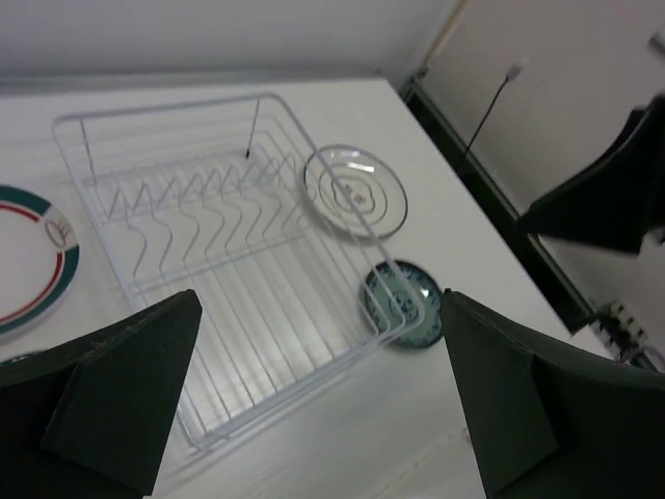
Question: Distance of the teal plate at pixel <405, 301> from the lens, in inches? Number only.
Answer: 25.6

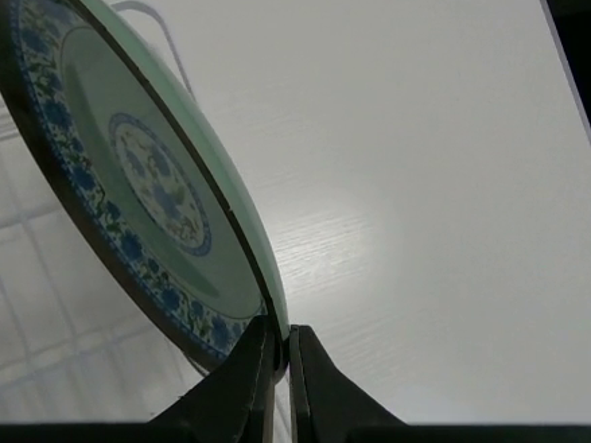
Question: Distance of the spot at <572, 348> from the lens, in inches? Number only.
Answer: 20.0

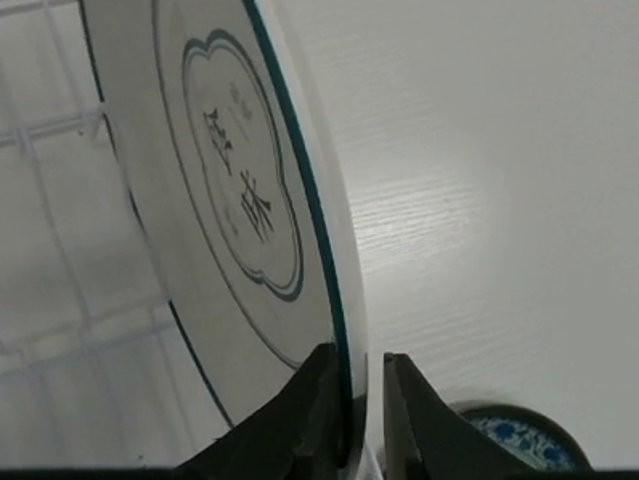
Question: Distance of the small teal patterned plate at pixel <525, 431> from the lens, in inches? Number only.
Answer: 14.3

